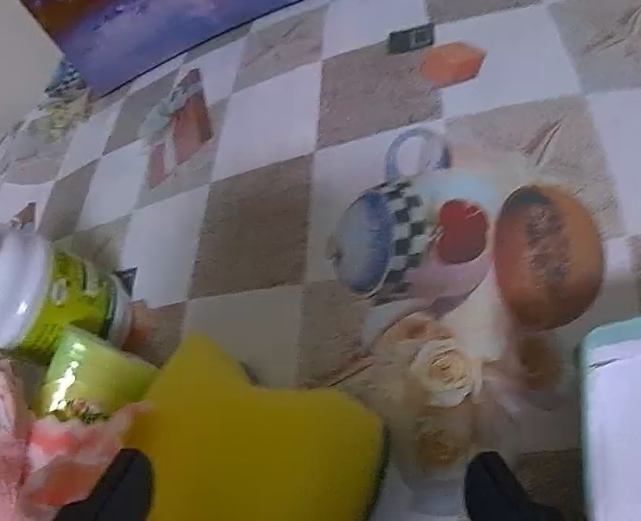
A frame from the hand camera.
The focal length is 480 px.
Query: Can you tell how far the light-green roll at pixel 93,376 is from the camera?
Result: 17.6 centimeters.
Query: closer to camera: the green label at pixel 77,305 or the surface at 443,369?
Result: The surface at 443,369.
Query: Please tell me the depth of the surface at 30,469 as seen from the camera.
Result: 13.6 centimeters.
Query: Distance from camera: which is greater, the surface at 116,403 or the surface at 103,217?
Result: The surface at 103,217.
